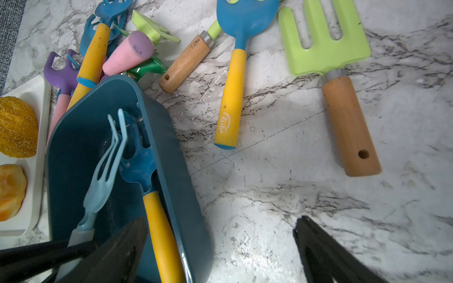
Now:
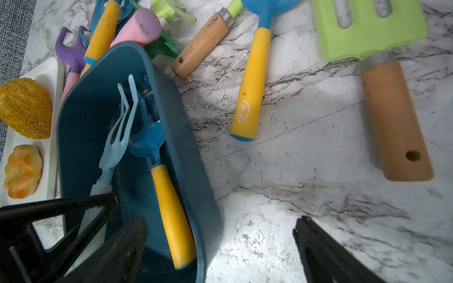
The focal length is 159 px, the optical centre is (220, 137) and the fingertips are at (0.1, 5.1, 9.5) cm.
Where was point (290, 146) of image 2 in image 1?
[268, 151]
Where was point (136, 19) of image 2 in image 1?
[129, 41]
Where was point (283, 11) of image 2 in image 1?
[256, 34]
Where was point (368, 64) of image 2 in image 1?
[326, 78]
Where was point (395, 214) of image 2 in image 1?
[358, 206]
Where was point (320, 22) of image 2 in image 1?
[287, 43]
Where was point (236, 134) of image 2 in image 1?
[219, 143]
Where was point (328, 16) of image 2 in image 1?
[293, 38]
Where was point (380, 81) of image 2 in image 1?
[335, 92]
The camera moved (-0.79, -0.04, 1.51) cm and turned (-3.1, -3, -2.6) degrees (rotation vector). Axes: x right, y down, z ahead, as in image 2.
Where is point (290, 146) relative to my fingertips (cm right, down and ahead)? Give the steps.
In image 1: (268, 151)
Lens distortion: small
Corrected for the turn = (268, 151) rotated by (3.1, 3, 2.6) degrees = (277, 145)
Parallax in x = 277 - 290 = -13 px
Pixels from centre = 277 - 220 = 57 px
Depth = (focal length * move right - pixels from centre * move ahead) / parallax = (159 * (-0.79) - 57 * 1.51) / (-13) = (-125.61 - 86.07) / (-13) = -211.68 / (-13) = 16.3 cm
Right of the camera = (x - centre x) * depth / focal length = (290 - 220) * 16.3 / 159 = 7.2 cm
Down from the camera = (y - centre y) * depth / focal length = (146 - 137) * 16.3 / 159 = 0.9 cm
From the fingertips = (right, down, depth) - fingertips = (7.2, 0.9, 16.3) - (0.1, 5.1, 9.5) = (7.1, -4.2, 6.8) cm
Between the fingers? no
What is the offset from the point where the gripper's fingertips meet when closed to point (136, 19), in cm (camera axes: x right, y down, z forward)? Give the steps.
In image 1: (129, 41)
Lens distortion: small, but non-square pixels can throw off triangulation
Estimated depth ≈ 14.7 cm
Right of the camera ≈ -7.8 cm
Down from the camera ≈ -10.2 cm
From the fingertips = (right, down, depth) - fingertips = (-7.8, -10.2, 14.7) - (0.1, 5.1, 9.5) = (-7.9, -15.3, 5.2) cm
Between the fingers? no
